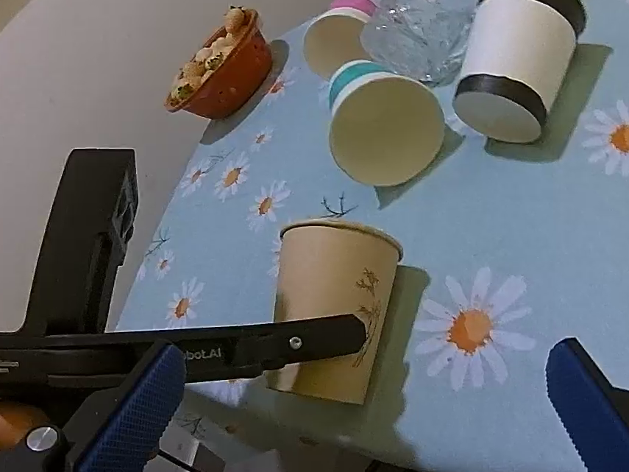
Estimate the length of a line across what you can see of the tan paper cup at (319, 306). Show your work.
Real size ≈ 5.6 cm
Endpoints: (276, 299), (384, 318)
Apparent size = √((384 − 276)² + (318 − 299)²) = 110 px
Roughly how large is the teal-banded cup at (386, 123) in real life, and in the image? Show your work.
Real size ≈ 7.4 cm
Endpoints: (330, 123), (443, 123)
Apparent size = 443 − 330 = 113 px
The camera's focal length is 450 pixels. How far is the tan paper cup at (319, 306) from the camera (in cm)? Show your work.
Depth = focal length × real size / apparent size = 450 × 5.6 / 110 = 22.9 cm
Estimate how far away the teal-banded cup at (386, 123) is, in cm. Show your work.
Depth = focal length × real size / apparent size = 450 × 7.4 / 113 = 29.5 cm
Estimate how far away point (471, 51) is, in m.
0.241
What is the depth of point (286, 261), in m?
0.232
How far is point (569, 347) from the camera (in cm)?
10.1
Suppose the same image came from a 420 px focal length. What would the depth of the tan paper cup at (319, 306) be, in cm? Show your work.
Depth = focal length × real size / apparent size = 420 × 5.6 / 110 = 21.4 cm
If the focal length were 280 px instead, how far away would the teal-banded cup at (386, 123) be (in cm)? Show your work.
Depth = focal length × real size / apparent size = 280 × 7.4 / 113 = 18.3 cm
